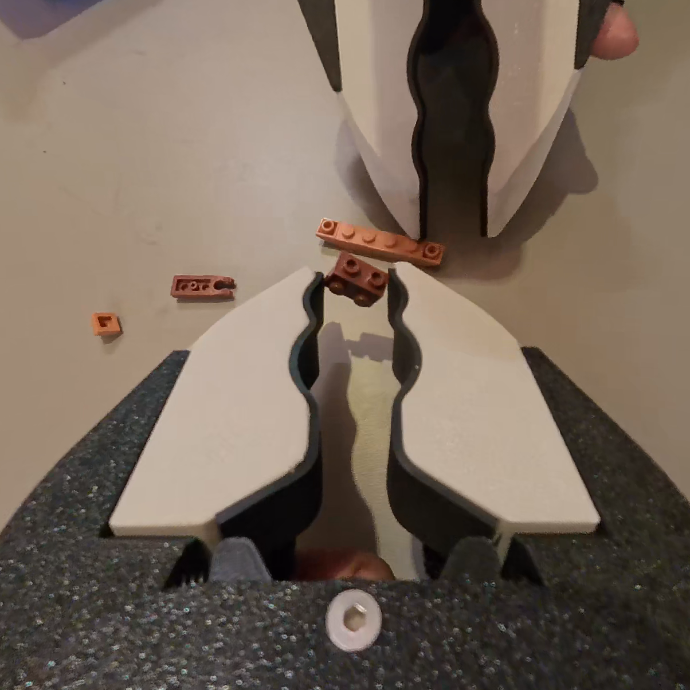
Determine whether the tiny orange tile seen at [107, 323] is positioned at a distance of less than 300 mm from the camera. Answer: yes
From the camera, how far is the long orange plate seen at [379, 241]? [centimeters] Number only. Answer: 16.8
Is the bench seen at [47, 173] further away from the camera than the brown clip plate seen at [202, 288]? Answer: yes
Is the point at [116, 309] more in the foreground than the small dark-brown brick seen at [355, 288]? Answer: no
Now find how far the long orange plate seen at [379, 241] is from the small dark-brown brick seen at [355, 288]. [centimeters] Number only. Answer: 4.5
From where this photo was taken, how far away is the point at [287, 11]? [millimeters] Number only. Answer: 220
